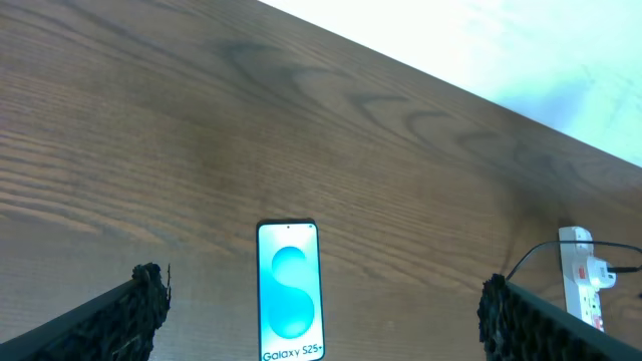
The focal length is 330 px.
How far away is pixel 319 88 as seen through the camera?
463mm

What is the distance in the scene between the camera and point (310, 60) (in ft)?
1.534

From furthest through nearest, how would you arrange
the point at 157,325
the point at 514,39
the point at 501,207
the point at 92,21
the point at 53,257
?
1. the point at 501,207
2. the point at 514,39
3. the point at 92,21
4. the point at 53,257
5. the point at 157,325

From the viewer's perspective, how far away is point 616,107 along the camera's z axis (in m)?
0.582

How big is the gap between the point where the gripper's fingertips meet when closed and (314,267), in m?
0.304

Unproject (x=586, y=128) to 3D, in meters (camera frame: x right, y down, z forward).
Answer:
(0.533, -0.106, 0.655)

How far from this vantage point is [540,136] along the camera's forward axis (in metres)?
0.645

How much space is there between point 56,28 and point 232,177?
9.68 inches

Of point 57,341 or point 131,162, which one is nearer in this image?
point 57,341

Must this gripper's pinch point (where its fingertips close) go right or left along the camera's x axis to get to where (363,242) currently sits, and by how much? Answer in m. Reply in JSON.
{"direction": "right", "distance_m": 0.054}

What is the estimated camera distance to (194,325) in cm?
33.5

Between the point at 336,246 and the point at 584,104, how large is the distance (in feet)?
1.747

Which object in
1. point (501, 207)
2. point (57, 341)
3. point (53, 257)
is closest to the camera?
point (57, 341)

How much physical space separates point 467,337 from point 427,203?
0.200 metres

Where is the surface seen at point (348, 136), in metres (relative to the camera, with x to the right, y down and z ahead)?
(0.035, -0.062, 0.463)

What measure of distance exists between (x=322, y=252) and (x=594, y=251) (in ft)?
1.887

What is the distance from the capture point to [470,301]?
0.481 meters

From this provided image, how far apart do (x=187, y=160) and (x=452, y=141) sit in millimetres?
412

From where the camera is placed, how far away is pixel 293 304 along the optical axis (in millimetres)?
371

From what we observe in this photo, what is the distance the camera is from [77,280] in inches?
12.07

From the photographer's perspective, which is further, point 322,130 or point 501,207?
point 501,207

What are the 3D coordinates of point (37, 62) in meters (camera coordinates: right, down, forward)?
(-0.297, -0.123, 0.335)

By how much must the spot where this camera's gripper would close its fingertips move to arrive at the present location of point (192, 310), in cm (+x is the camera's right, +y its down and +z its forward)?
(-13.6, 10.1, 24.3)

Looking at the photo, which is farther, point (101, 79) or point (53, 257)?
point (101, 79)

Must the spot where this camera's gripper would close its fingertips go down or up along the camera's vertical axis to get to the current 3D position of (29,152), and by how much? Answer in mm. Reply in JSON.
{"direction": "up", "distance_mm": 61}

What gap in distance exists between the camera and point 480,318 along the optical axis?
97mm

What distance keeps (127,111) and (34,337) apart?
1.166 ft
